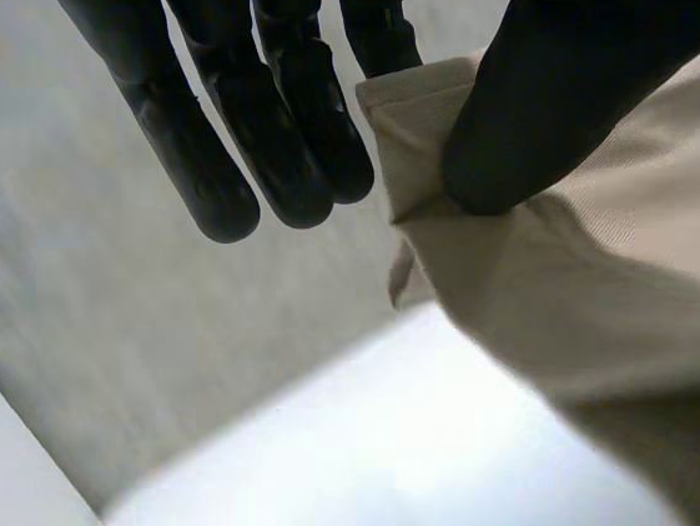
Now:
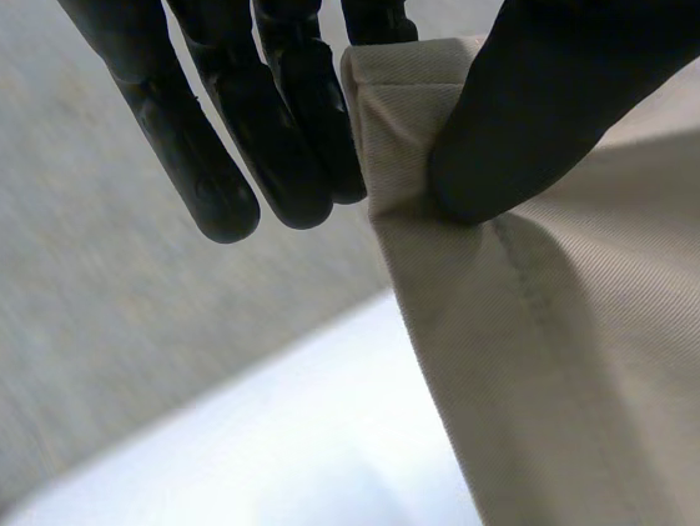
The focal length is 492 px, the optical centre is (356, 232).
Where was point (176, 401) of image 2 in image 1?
[246, 406]
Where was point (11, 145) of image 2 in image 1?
[101, 189]
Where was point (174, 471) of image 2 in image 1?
[252, 468]
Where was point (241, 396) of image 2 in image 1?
[303, 401]
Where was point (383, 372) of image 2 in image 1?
[431, 378]
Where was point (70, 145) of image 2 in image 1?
[149, 186]
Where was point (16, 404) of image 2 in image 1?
[113, 410]
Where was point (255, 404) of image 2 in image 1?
[317, 408]
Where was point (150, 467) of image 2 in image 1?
[230, 465]
